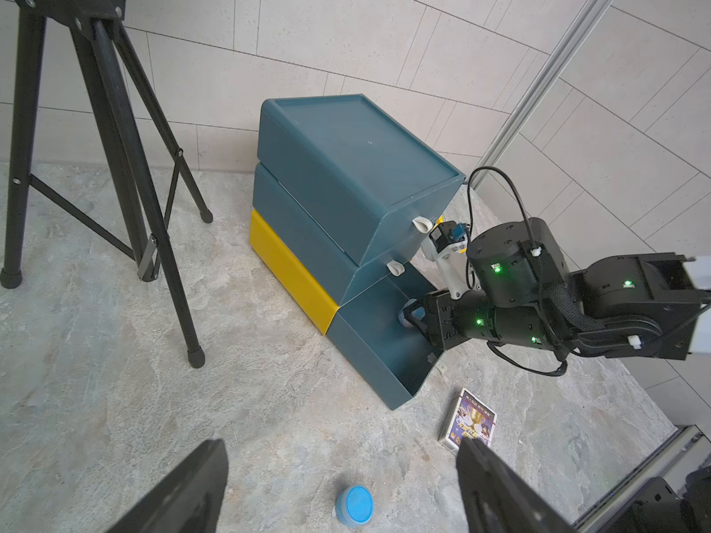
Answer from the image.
Operator: Report the point-to-point distance between the spot at pixel x=3, y=26 and the spot at pixel x=273, y=44. Answer in meters.
Robot: about 0.323 m
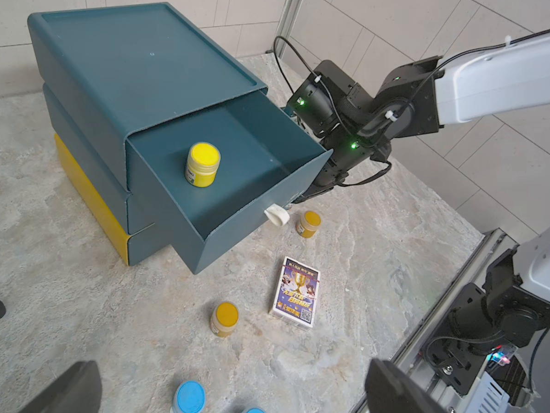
Operator: Report the point-to-point distance between the spot at pixel x=309, y=345 and the spot at pixel x=133, y=150. Answer in meters.
Robot: about 0.333 m
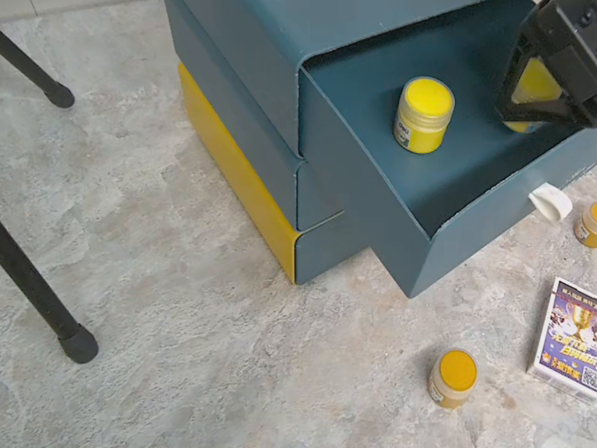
Operator: Report the point-to-point distance between the spot at pixel x=564, y=284 and the spot at pixel x=215, y=2. Answer in meters.
Robot: about 0.343 m
